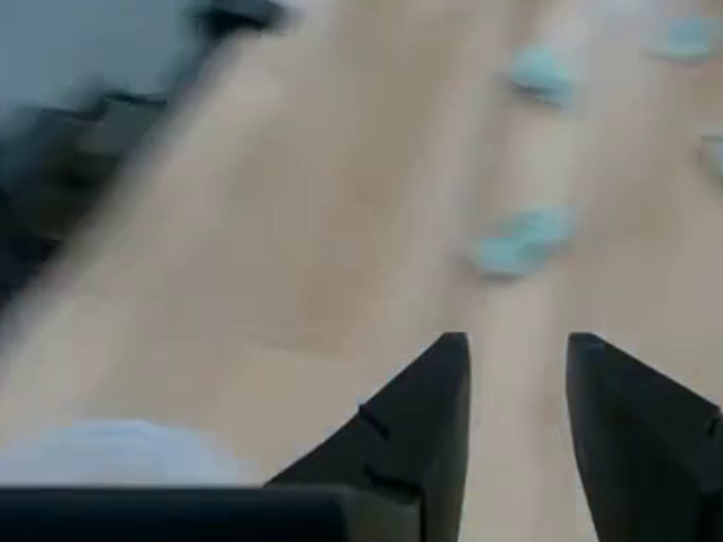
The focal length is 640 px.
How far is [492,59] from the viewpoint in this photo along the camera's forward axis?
395 millimetres

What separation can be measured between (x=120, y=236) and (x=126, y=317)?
0.046 metres

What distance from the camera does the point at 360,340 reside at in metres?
0.276

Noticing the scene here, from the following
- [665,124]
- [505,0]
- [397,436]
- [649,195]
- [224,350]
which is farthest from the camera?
[505,0]

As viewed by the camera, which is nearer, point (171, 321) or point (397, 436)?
point (397, 436)

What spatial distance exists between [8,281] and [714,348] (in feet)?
1.025

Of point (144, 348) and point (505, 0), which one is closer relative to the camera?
point (144, 348)

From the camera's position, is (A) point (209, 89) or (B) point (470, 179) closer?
(B) point (470, 179)

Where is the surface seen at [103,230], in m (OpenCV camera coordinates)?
(-0.119, -0.019, 0.315)

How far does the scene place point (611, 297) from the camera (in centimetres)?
28.6

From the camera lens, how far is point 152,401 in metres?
0.263

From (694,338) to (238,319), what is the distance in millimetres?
203

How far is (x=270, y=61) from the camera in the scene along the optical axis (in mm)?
392

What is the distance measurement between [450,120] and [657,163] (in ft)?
0.394

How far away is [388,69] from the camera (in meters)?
0.389

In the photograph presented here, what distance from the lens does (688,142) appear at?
0.350 m

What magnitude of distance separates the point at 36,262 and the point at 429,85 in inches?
8.91

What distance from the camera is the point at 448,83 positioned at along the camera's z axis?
1.250ft

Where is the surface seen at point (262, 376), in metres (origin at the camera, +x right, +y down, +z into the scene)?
(-0.039, 0.042, 0.267)

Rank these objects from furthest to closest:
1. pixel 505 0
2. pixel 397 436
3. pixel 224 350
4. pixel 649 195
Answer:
pixel 505 0
pixel 649 195
pixel 224 350
pixel 397 436

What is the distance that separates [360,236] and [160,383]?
0.357 ft

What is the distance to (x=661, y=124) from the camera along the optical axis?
1.179 feet

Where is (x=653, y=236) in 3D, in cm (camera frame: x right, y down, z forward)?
(14.9, -1.8, 30.8)
